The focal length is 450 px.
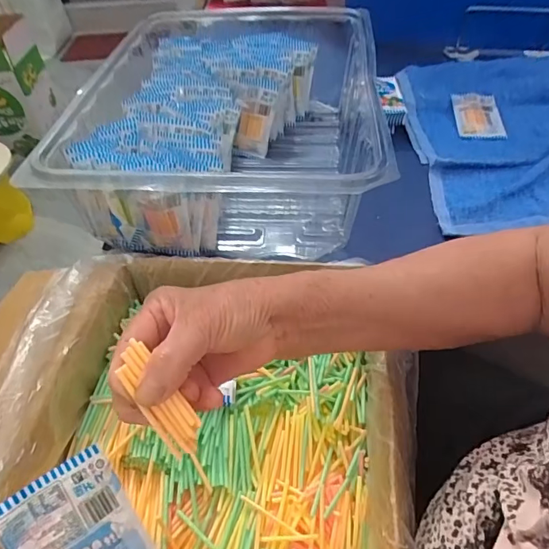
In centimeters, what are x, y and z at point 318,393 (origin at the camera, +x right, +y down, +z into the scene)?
(3.9, 10.6, 40.6)

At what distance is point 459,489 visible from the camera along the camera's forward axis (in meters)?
0.32

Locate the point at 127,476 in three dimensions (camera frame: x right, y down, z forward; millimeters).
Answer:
(-130, 179, 395)

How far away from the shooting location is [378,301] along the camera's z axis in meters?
0.31

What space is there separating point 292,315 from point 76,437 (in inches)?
9.58

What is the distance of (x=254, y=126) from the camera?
2.172 feet

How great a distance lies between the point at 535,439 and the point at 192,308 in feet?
0.86

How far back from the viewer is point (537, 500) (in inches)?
10.23

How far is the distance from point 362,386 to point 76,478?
254mm

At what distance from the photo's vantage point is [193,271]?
0.47 metres

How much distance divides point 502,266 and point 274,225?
0.28m

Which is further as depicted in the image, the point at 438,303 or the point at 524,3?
the point at 524,3

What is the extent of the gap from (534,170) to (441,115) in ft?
0.58

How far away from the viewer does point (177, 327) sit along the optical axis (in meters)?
0.26

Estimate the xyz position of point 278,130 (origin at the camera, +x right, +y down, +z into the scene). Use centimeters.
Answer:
(0.6, -21.9, 68.8)

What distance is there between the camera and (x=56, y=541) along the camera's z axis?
256 millimetres

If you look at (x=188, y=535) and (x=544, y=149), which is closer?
(x=188, y=535)

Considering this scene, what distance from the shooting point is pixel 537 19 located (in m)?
0.81

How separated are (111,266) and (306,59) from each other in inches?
18.02

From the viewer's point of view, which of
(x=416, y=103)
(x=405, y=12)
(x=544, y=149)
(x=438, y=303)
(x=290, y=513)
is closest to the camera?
(x=438, y=303)

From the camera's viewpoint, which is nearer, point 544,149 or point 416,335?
point 416,335

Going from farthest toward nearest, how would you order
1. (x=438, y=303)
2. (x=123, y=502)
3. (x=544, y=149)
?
(x=544, y=149) → (x=438, y=303) → (x=123, y=502)

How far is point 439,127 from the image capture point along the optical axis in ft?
2.25
